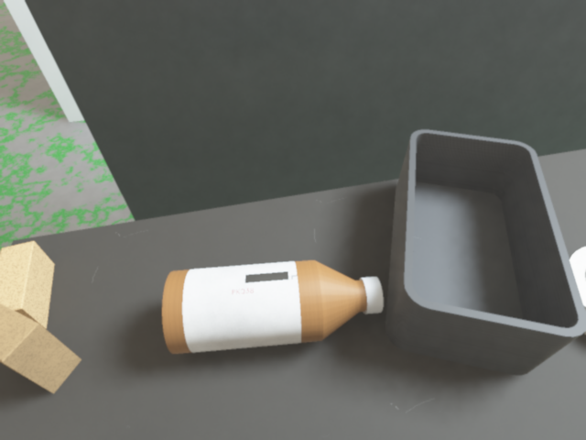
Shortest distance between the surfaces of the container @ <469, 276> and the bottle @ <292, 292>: 0.9 cm
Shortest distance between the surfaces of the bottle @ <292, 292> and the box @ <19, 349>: 8.3 cm
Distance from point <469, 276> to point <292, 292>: 18.8 cm
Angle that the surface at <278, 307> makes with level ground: 35°
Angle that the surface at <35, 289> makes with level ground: 90°
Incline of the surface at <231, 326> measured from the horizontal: 55°
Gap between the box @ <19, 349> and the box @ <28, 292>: 0.7 cm
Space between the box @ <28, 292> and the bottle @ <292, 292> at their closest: 12.2 cm
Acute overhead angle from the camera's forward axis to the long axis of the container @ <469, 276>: 14°
